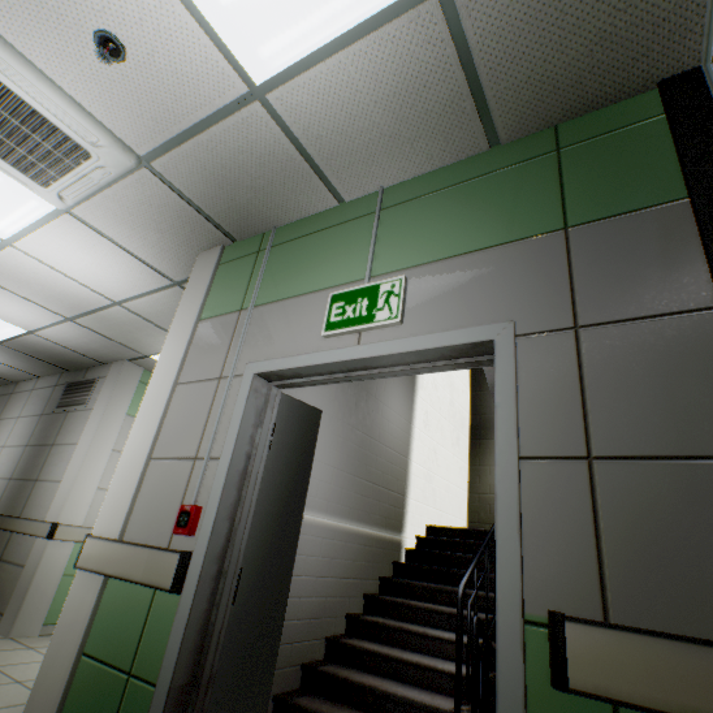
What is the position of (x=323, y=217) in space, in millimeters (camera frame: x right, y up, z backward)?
(-217, 927, -2799)

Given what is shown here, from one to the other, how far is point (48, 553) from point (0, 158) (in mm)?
4359

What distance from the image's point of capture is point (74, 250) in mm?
3704

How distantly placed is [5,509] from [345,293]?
21.2 ft

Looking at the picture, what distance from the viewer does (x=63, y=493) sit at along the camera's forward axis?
5.27 m

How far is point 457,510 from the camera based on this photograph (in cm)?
706

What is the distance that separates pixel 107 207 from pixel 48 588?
4.48 meters

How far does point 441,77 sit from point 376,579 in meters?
4.74

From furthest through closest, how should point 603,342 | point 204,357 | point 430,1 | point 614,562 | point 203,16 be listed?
point 204,357 > point 203,16 > point 430,1 > point 603,342 > point 614,562

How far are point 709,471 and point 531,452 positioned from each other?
495mm

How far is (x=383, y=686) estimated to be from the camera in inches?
126

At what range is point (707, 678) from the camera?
0.97 m

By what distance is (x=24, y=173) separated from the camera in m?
2.87

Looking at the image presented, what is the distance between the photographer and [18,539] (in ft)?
17.7

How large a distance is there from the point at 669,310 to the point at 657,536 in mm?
758

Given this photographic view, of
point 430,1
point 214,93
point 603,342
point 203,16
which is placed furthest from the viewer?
point 214,93

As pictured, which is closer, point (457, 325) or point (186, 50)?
point (457, 325)

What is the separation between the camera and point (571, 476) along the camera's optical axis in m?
1.35

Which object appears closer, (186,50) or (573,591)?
(573,591)

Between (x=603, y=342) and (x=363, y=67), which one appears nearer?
(x=603, y=342)

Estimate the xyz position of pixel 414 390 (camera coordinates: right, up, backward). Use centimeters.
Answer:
(87, -52, -618)

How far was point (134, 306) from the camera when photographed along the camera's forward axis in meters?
4.49

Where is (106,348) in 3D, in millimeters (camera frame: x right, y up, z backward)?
(-3313, 111, -5672)
